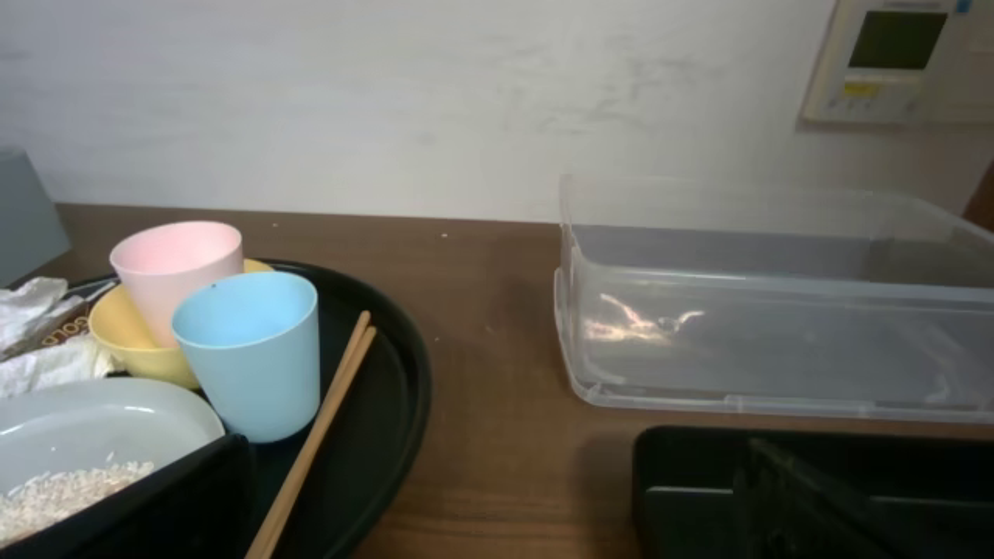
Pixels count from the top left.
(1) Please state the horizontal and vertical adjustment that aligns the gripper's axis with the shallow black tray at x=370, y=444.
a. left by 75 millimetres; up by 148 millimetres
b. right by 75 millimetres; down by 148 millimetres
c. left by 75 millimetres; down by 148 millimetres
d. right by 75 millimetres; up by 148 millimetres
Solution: c
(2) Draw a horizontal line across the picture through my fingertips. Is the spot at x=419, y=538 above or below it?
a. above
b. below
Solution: b
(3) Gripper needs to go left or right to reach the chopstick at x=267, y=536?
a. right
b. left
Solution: b
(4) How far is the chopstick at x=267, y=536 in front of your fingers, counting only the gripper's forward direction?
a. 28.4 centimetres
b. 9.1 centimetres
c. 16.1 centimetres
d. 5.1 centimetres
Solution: b
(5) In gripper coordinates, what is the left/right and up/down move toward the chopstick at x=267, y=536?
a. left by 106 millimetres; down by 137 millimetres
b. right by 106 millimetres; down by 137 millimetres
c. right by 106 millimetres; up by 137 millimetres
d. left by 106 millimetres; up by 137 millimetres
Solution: a
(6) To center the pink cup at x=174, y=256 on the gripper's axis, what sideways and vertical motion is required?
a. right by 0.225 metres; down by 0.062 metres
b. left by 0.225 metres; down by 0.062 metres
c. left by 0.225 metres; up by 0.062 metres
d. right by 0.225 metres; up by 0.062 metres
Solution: b
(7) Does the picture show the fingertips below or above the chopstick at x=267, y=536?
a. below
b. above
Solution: b
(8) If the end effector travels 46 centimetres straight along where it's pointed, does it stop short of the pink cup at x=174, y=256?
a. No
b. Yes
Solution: a
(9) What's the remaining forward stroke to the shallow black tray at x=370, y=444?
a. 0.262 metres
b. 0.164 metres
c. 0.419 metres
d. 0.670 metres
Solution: b
